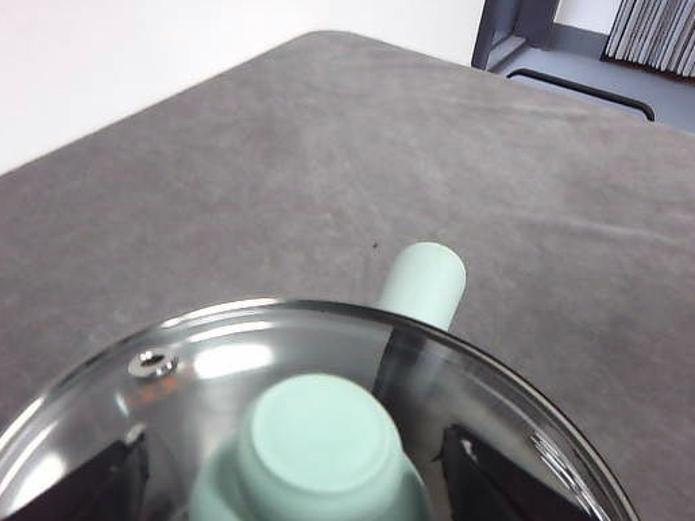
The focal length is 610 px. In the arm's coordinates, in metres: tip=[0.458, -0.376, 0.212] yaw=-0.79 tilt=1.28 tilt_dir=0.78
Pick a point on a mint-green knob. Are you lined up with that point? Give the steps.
Mint-green knob: at (311, 518)
Where the gripper would land if it went straight down: (301, 447)
Offset right in the picture ~ 0.002 m
Offset up in the picture ~ -0.020 m
Picture right, in the arm's axes = (cos(yaw), sin(yaw)) = (cos(-0.79), sin(-0.79)) = (0.704, -0.710)
Picture up, in the arm's axes = (-sin(yaw), cos(yaw)) = (0.710, 0.704)
Move = offset right * picture right + offset up * picture up = 0.002 * (0.704, -0.710) + (-0.020) * (0.710, 0.704) = (-0.013, -0.015) m
Goal = tip + move = (0.458, -0.376) + (-0.013, -0.015) = (0.445, -0.391) m
Length of the move = sqrt((-0.013)**2 + (-0.015)**2) = 0.01985 m
Lined up (within 0.02 m)? 0.01985 < 0.02, so yes
